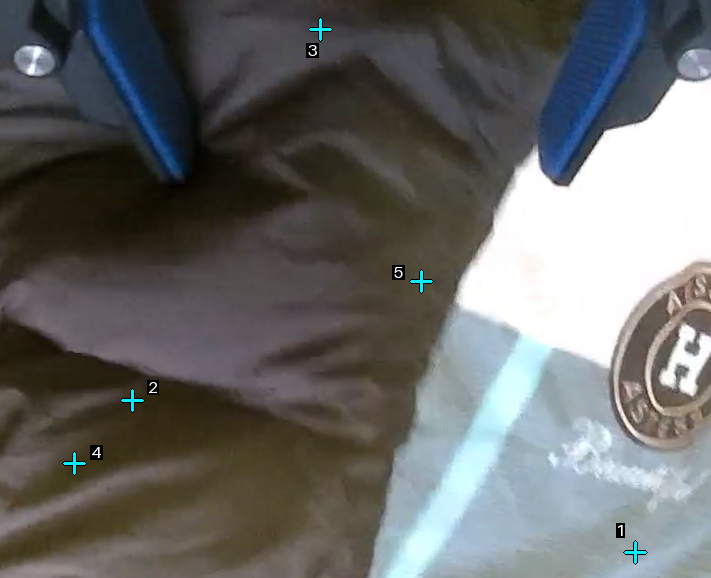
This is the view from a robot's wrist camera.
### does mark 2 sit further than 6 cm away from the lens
Yes.

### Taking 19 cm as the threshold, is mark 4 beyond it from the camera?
No.

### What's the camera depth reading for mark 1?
22.8 cm.

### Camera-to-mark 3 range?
11.4 cm.

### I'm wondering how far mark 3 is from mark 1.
24.9 cm.

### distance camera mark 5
13.4 cm.

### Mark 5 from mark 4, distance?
9.0 cm.

